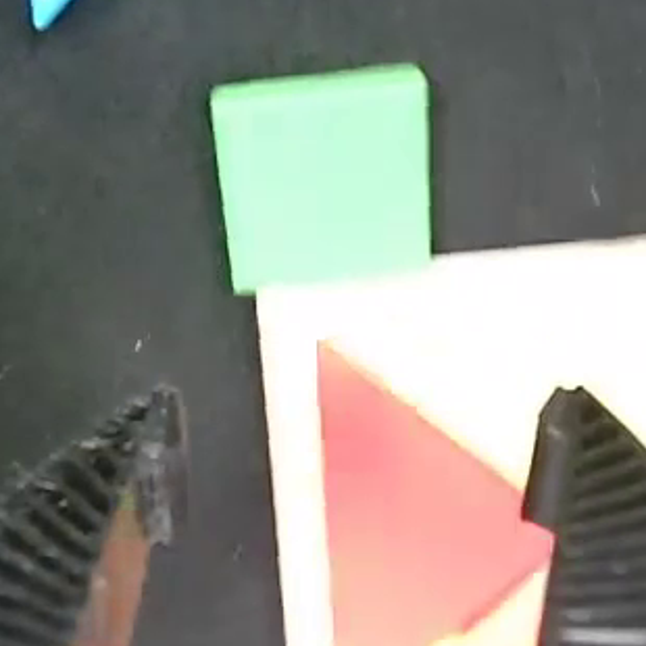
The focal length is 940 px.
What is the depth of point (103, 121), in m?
0.177
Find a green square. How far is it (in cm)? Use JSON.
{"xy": [321, 176], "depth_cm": 16.8}
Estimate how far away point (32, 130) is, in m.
0.177
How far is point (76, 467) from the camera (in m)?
0.112
